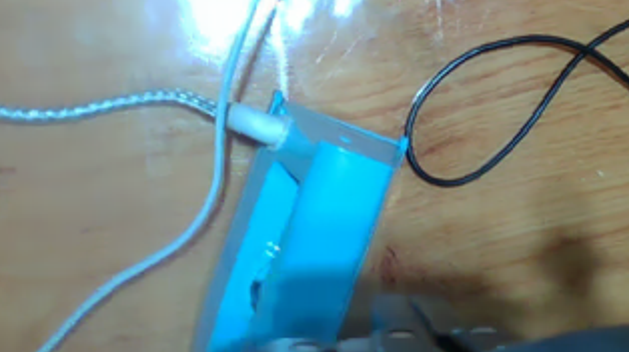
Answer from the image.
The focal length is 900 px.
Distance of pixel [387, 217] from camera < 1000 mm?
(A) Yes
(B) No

(A)

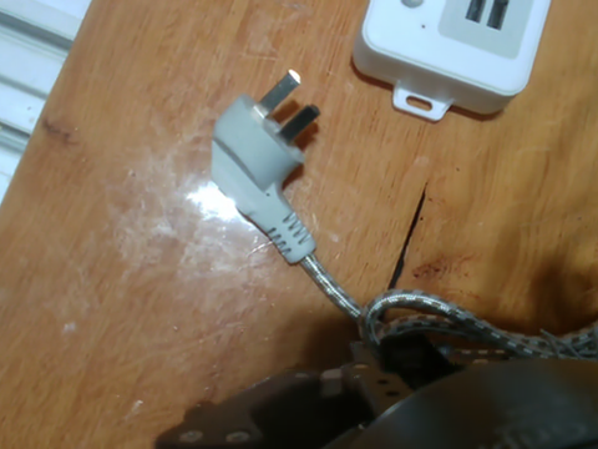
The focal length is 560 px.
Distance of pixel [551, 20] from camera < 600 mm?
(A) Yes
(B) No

(A)

